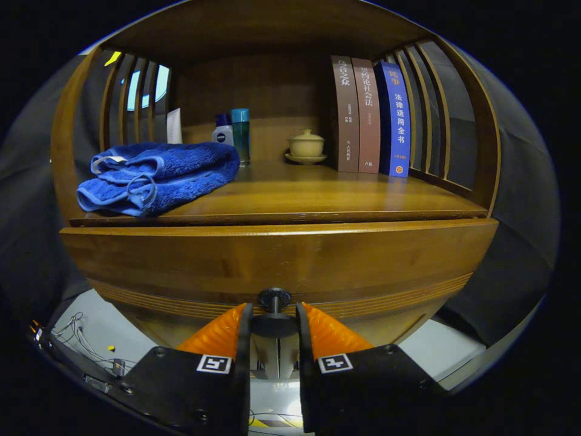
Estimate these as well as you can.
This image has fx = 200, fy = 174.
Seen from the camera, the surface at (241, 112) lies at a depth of 13.0 inches.
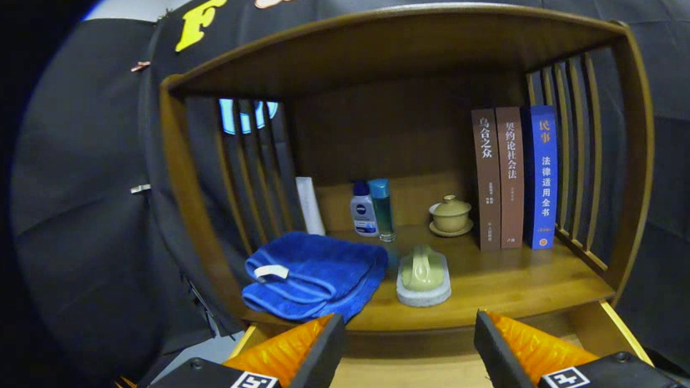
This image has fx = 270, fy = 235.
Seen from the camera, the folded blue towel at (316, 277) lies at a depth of 13.5 inches.
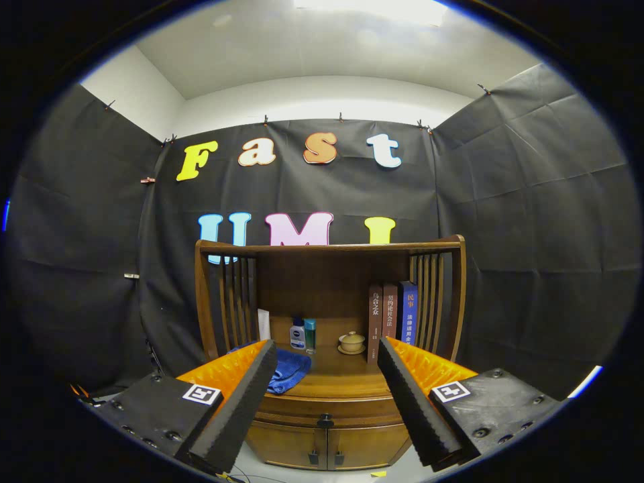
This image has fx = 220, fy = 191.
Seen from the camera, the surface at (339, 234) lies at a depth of 44.1 inches.
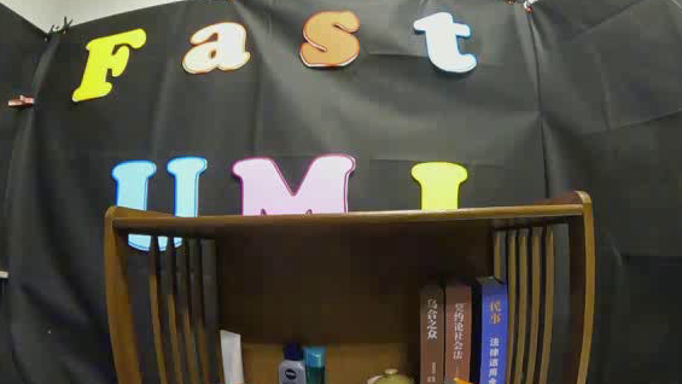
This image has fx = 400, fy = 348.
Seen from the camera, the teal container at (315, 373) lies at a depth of 24.6 inches.
